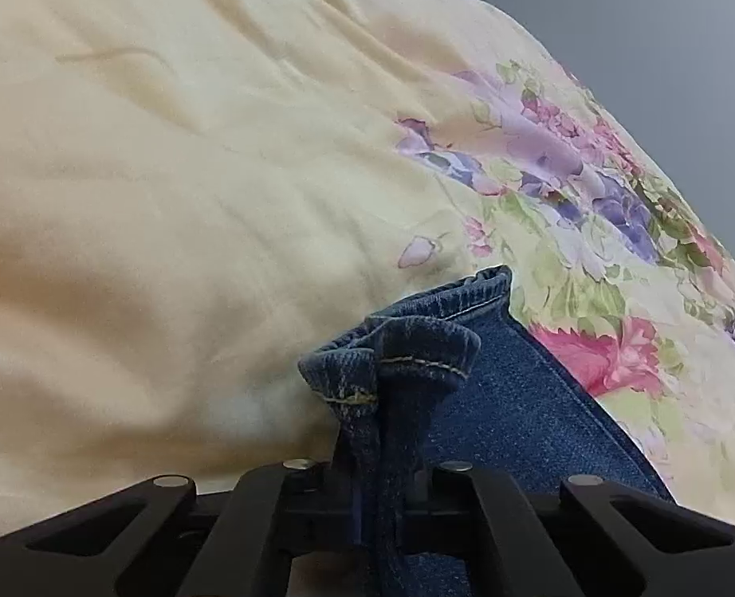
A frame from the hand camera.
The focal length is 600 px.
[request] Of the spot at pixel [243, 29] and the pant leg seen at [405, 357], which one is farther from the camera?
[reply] the spot at pixel [243, 29]
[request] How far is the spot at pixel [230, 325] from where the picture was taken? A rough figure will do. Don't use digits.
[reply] sixteen centimetres
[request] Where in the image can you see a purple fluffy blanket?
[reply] purple fluffy blanket not visible
